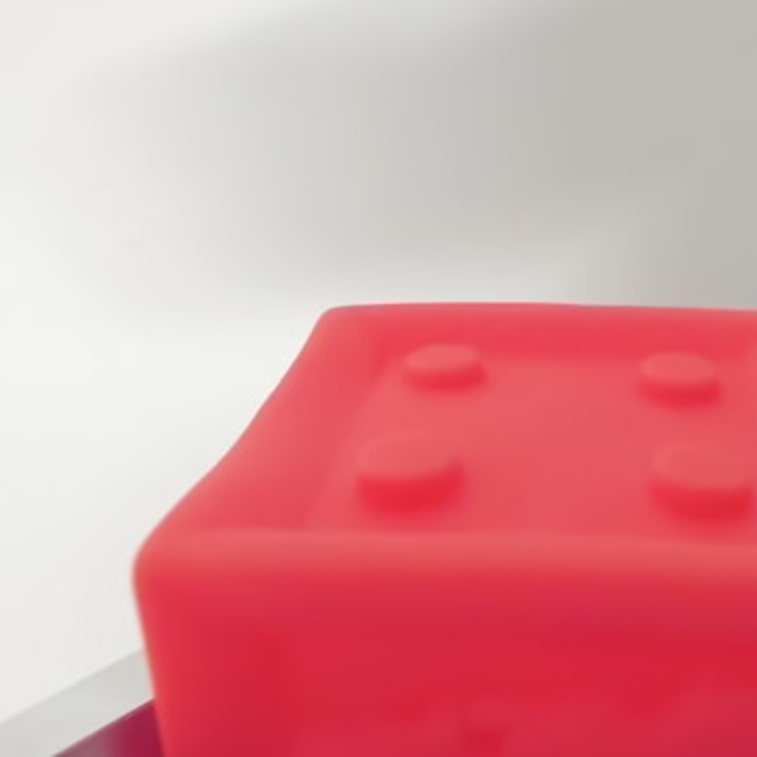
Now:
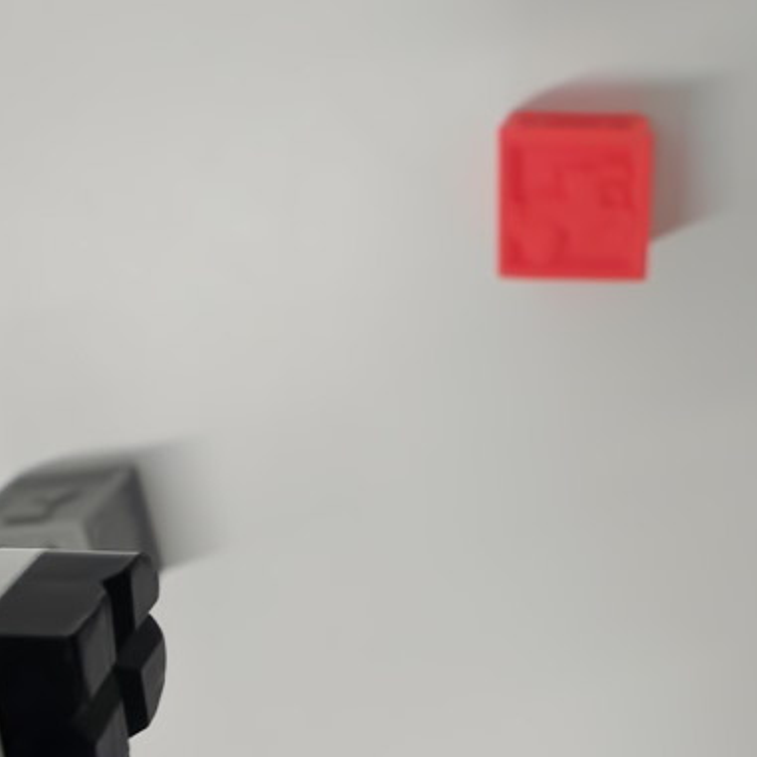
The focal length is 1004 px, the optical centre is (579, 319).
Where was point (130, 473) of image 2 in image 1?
out of view
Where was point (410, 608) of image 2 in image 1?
out of view
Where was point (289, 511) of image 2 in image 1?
out of view
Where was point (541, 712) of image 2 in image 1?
out of view
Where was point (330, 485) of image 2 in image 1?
out of view
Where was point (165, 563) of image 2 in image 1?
out of view
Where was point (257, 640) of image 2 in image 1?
out of view
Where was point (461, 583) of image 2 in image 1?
out of view
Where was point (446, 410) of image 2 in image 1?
out of view
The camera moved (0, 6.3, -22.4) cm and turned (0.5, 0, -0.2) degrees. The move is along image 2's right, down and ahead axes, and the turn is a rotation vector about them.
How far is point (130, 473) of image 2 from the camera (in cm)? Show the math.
Same point in image 1: out of view, so can't triangulate
Depth: about 43.3 cm
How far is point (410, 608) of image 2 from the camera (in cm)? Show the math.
Same point in image 1: out of view, so can't triangulate
Depth: about 45.7 cm
